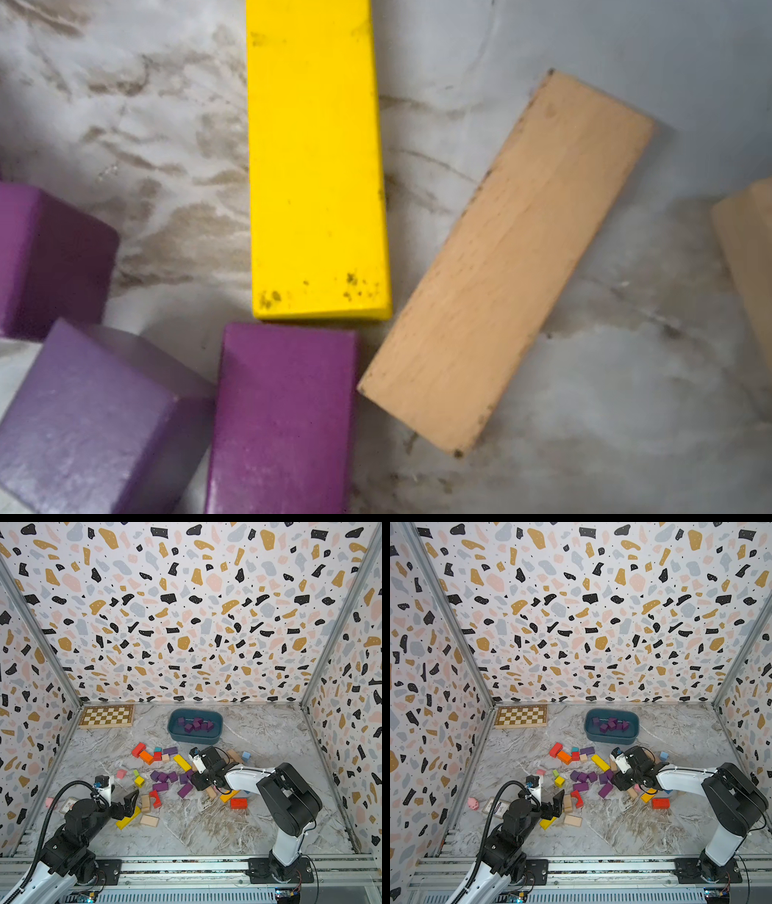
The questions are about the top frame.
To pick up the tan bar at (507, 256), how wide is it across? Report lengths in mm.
24
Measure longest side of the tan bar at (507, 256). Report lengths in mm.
75
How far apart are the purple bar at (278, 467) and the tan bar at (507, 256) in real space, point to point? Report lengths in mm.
61
